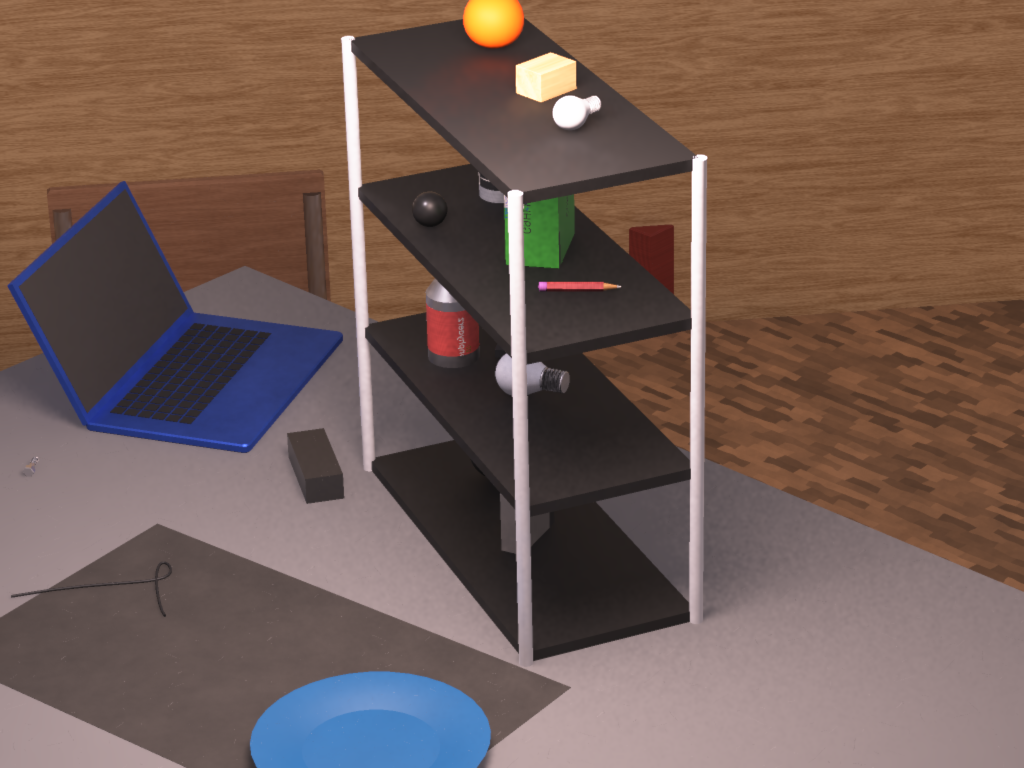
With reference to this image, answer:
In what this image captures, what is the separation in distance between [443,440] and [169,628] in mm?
520

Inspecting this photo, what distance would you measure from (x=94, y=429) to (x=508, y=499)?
0.76 m

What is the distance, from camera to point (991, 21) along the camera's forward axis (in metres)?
5.78

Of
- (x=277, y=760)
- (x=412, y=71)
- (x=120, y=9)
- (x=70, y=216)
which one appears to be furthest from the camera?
(x=120, y=9)

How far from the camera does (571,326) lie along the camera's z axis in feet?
10.30

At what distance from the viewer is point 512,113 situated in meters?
3.19

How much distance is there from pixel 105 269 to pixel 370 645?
0.81 metres

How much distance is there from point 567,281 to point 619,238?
266.7cm

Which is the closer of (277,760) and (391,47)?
(277,760)

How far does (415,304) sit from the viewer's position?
19.390 feet

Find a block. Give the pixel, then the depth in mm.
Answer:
(315,466), 3591 mm

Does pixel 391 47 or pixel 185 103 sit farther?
pixel 185 103

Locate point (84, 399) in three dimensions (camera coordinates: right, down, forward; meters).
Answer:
(-0.536, 0.019, 3.756)

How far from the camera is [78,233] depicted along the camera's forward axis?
3840mm

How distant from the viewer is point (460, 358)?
3.46m

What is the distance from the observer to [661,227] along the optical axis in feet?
19.30

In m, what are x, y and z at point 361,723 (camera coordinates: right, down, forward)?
(-0.159, 0.358, 3.154)

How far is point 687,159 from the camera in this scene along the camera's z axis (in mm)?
3069
